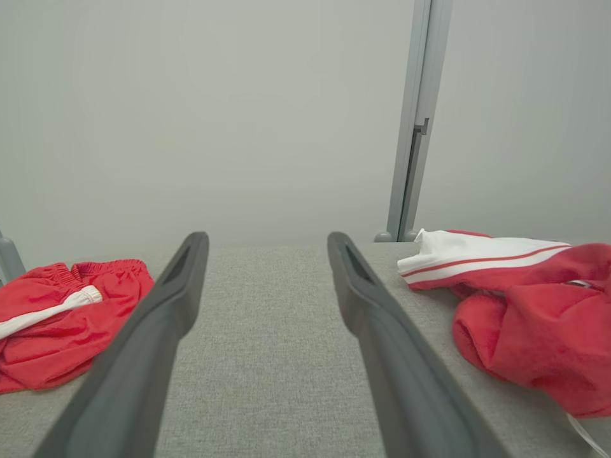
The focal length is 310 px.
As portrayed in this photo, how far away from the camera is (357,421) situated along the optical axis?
8.59 inches

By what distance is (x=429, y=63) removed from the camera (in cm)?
61.7

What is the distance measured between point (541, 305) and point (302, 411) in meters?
0.180

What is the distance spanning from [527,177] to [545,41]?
0.910 ft

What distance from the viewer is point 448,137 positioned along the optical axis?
0.680 metres

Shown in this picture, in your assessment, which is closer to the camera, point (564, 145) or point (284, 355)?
point (284, 355)

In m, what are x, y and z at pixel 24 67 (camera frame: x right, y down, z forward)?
(-0.569, -0.329, 0.552)

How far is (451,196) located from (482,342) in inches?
21.94

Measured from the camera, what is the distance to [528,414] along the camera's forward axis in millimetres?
226

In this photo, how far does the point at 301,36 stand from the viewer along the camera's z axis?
0.577m

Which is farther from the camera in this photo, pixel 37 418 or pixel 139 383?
pixel 37 418

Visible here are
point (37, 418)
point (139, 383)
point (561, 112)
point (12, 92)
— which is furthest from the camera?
point (561, 112)

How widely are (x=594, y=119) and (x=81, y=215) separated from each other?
1170mm

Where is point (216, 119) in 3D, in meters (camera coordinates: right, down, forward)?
(-0.186, -0.229, 0.628)

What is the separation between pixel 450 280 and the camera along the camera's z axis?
30.4cm

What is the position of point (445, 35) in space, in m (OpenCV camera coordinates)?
(0.265, -0.369, 0.595)

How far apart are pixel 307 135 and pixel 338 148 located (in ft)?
0.244

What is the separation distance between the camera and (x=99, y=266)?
36.2 centimetres

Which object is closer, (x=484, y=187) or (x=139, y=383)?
(x=139, y=383)

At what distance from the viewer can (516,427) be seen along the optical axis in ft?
0.714

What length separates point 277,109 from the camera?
63.0 centimetres

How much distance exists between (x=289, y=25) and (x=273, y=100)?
0.448 ft

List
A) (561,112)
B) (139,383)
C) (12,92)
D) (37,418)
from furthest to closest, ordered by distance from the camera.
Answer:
(561,112) → (12,92) → (37,418) → (139,383)
